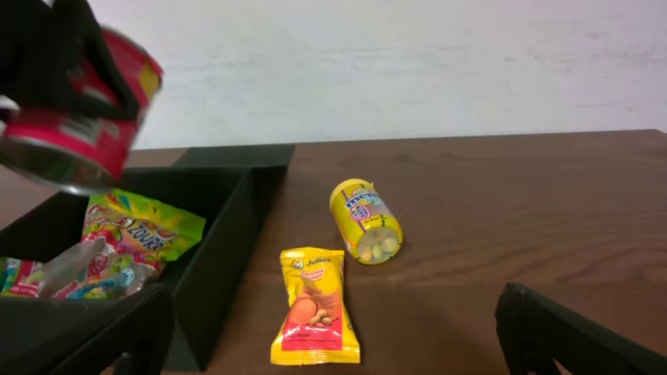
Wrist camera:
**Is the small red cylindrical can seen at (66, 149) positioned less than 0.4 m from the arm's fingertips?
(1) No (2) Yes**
2

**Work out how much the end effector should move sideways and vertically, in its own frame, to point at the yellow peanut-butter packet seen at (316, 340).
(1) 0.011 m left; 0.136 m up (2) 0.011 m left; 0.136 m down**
2

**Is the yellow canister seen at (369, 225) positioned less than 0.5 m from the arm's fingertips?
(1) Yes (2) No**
1

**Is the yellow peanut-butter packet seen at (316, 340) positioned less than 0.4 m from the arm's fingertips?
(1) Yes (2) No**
1

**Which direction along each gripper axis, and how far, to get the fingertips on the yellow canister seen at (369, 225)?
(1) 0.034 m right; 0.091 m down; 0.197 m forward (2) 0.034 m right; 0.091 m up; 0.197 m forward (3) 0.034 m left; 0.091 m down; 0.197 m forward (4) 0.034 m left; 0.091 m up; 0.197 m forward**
1

